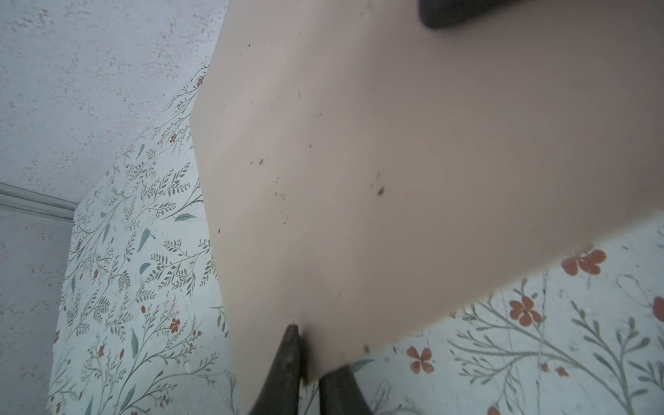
The camera is separated from the spot at pixel x=103, y=237 by 0.37 m.
The vector from the spot at pixel x=510, y=372 to the spot at pixel x=61, y=347 has a length of 0.52 m.
Looking through the camera, the spot at pixel x=61, y=347 is about 0.33 m away.
